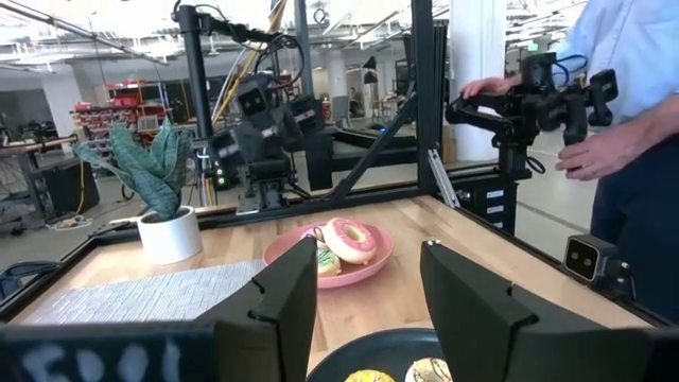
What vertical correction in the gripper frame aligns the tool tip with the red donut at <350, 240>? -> 17.7 cm down
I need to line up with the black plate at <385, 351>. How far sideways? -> 3.1 cm right
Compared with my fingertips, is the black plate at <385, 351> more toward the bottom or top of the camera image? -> bottom
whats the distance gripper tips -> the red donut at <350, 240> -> 39.3 cm
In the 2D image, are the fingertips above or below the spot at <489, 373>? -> above
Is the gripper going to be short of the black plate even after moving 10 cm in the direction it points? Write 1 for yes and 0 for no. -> 1
